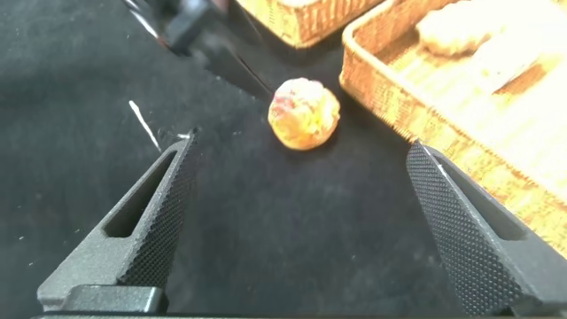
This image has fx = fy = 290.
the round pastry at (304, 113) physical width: 8 cm
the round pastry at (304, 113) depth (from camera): 30 cm
